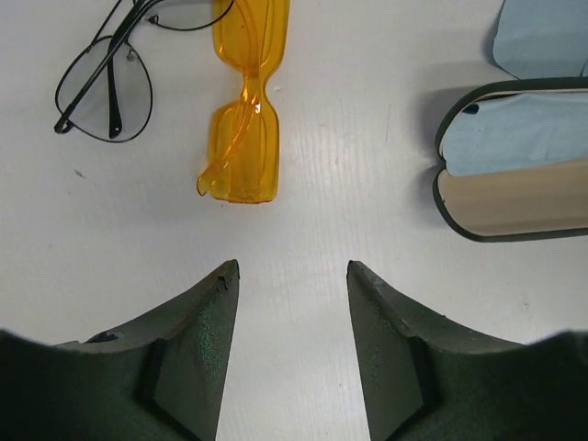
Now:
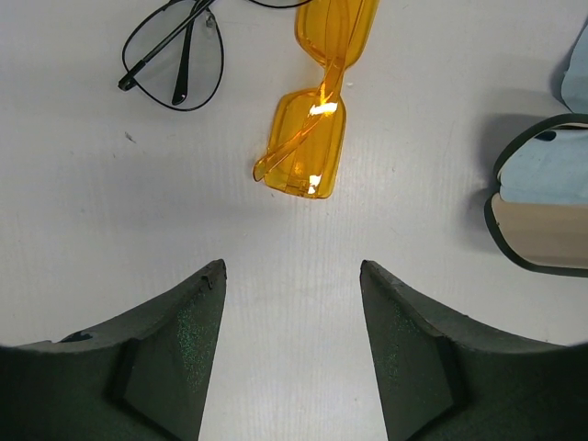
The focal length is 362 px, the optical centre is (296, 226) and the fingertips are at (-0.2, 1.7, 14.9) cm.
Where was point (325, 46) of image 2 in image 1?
[242, 58]
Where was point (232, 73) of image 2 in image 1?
[162, 98]
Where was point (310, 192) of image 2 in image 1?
[254, 197]
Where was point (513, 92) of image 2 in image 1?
[445, 66]
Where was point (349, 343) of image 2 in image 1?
[323, 333]
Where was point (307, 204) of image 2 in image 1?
[255, 208]
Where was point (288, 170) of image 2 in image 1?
[228, 180]
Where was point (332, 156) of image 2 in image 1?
[271, 160]
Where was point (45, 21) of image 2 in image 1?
out of view
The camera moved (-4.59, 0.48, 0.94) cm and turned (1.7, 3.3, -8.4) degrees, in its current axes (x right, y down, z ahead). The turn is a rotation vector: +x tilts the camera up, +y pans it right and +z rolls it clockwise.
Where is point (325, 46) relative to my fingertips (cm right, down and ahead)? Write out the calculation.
Match in image 1: (242, 58)
Lens distortion: small
Without the rotation = (242, 58) rotated by (-1.7, -3.3, 8.4) degrees = (246, 62)
Parallax in x = 246 − 325 = -79 px
Pixels from centre = 246 − 296 = -50 px
Depth = (focal length × move right − pixels from centre × move ahead) / parallax = (362 × (-4.59) − (-50) × 0.94) / (-79) = (-1661.58 − (-47)) / (-79) = -1614.58 / (-79) = 20.4 cm
Right of the camera ≈ 1.6 cm
Down from the camera ≈ -10.3 cm
From the fingertips = (right, down, depth) − fingertips = (1.6, -10.3, 20.4) − (-0.2, 1.7, 14.9) = (1.8, -12.0, 5.5) cm
Between the fingers? no
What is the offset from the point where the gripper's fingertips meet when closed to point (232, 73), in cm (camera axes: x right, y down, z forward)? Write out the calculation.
Match in image 1: (162, 98)
Lens distortion: small
Without the rotation = (162, 98) rotated by (-1.7, -3.3, 8.4) degrees = (159, 87)
Parallax in x = 159 − 232 = -73 px
Pixels from centre = 159 − 296 = -137 px
Depth = (focal length × move right − pixels from centre × move ahead) / parallax = (362 × (-4.59) − (-137) × 0.94) / (-73) = (-1661.58 − (-128.78)) / (-73) = -1532.8 / (-73) = 21.0 cm
Right of the camera = (x − centre x) × depth / focal length = (232 − 296) × 21.0 / 362 = -3.7 cm
Down from the camera = (y − centre y) × depth / focal length = (73 − 226) × 21.0 / 362 = -8.9 cm
From the fingertips = (right, down, depth) − fingertips = (-3.7, -8.9, 21.0) − (-0.2, 1.7, 14.9) = (-3.5, -10.6, 6.1) cm
Between the fingers? no
